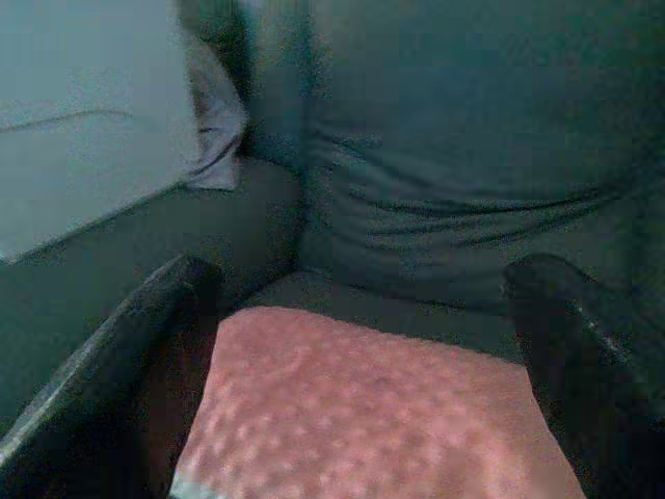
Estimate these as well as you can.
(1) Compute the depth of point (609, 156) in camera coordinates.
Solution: It's about 50.9 cm away.
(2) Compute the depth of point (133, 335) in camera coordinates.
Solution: It's about 6.5 cm away.
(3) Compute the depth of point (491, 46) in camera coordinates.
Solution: It's about 49.9 cm away.
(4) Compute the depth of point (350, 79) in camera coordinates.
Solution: It's about 59.3 cm away.
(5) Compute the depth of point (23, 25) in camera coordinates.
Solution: It's about 41.3 cm away.
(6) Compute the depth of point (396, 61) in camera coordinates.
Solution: It's about 55.1 cm away.
